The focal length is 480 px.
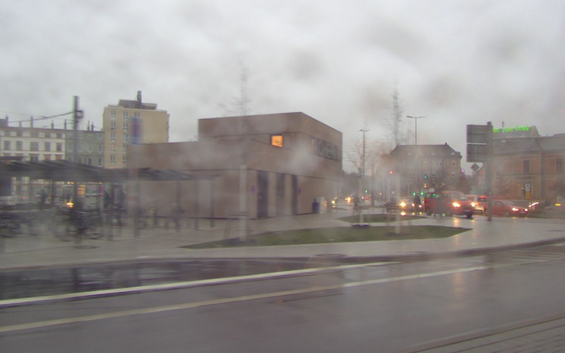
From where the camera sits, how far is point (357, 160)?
24.8 meters

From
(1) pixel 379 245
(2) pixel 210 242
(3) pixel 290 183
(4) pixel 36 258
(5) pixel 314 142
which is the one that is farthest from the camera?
(5) pixel 314 142

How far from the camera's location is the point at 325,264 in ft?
32.9

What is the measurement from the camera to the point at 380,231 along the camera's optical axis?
19.2 meters

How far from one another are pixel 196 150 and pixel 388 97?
545 inches

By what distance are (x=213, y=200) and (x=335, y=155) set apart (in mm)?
21126

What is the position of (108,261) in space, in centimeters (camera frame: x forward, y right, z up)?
(1052, -394, -183)

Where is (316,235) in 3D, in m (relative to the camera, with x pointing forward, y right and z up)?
(18.89, 1.33, -2.24)

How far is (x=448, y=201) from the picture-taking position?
3831cm

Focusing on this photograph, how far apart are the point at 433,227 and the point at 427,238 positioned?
623 centimetres

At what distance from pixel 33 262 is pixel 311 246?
22.7ft

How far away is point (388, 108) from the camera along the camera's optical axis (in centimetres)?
1873

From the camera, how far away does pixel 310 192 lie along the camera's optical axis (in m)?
39.2

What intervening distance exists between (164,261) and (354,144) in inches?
616

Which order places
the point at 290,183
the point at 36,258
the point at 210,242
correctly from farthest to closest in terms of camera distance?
the point at 290,183 → the point at 210,242 → the point at 36,258

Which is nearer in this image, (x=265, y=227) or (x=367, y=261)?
(x=367, y=261)

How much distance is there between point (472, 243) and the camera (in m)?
13.3

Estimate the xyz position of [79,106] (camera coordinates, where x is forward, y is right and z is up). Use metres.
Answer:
(27.71, -12.11, 4.02)

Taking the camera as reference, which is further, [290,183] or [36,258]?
[290,183]

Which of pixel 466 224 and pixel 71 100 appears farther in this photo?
pixel 71 100

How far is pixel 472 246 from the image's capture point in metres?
12.9

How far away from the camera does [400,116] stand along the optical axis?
18.7 meters

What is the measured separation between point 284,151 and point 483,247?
21.3 meters
